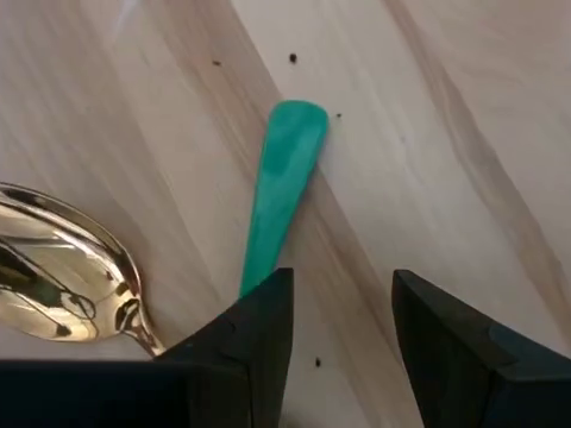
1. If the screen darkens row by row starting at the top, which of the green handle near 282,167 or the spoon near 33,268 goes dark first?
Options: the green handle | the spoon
the green handle
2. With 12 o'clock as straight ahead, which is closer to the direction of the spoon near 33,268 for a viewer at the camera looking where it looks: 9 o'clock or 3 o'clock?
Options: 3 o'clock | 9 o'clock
9 o'clock
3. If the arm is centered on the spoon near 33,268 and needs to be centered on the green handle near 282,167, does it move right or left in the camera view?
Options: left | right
right
